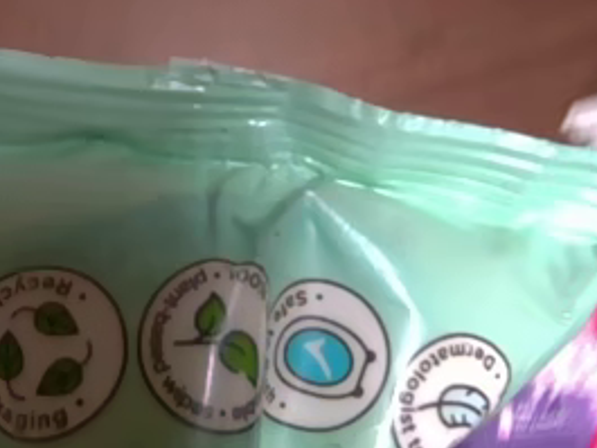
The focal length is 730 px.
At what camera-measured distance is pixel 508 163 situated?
96mm

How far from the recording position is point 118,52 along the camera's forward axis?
1.336 feet

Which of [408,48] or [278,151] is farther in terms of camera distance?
[408,48]

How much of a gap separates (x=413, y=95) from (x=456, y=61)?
0.115ft

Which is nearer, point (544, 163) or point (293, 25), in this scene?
point (544, 163)

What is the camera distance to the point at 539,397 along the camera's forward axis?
403 millimetres

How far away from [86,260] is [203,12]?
369mm

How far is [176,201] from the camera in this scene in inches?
3.30

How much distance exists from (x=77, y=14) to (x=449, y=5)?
223 millimetres

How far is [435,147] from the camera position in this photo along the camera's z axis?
0.095m

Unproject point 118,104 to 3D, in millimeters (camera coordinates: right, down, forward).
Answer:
(-22, -14, 87)

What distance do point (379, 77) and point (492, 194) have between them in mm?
365

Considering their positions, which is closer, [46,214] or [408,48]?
[46,214]

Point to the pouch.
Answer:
(219, 269)

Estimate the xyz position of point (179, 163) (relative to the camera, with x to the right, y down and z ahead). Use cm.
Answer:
(-1.5, -0.7, 8.9)

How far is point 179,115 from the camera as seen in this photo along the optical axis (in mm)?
89

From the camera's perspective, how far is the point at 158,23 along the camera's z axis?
16.34 inches

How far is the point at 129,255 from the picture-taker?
0.078 m
